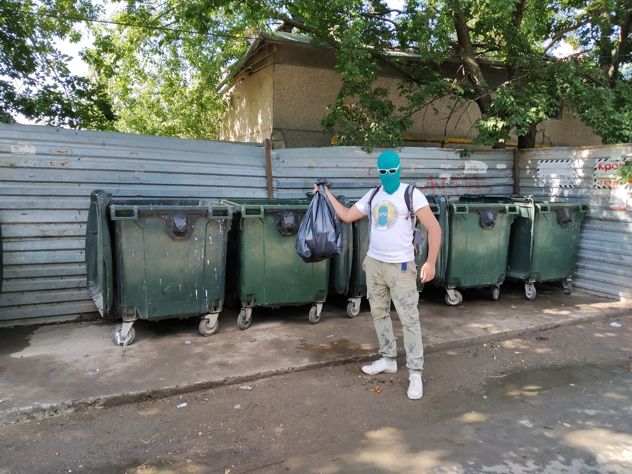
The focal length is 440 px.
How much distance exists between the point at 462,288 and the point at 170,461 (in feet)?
14.8

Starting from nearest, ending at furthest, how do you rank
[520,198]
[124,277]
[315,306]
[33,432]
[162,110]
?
[33,432]
[124,277]
[315,306]
[520,198]
[162,110]

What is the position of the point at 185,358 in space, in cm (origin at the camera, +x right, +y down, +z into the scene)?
(-114, 106, 385)

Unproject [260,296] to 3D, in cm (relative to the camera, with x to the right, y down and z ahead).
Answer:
(-57, 62, 458)

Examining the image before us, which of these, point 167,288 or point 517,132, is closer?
point 167,288

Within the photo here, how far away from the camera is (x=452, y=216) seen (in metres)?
5.40

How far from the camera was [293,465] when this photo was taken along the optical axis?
2.55 meters

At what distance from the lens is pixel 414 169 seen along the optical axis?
6777mm

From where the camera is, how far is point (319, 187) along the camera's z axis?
3939mm

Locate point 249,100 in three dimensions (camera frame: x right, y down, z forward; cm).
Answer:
(-149, -308, 995)

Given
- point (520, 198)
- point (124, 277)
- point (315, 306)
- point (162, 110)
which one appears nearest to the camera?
point (124, 277)

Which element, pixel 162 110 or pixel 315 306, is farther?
pixel 162 110

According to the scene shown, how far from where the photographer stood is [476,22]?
795 centimetres

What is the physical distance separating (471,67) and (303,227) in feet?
17.7

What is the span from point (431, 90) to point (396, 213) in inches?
182

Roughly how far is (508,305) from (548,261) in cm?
88

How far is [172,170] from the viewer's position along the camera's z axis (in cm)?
532

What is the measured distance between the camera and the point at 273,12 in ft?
24.5

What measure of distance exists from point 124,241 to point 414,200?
8.33 ft

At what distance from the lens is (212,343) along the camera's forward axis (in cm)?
423

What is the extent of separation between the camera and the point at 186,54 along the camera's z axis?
11.7 meters

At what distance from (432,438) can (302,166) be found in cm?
410

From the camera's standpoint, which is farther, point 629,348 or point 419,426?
point 629,348
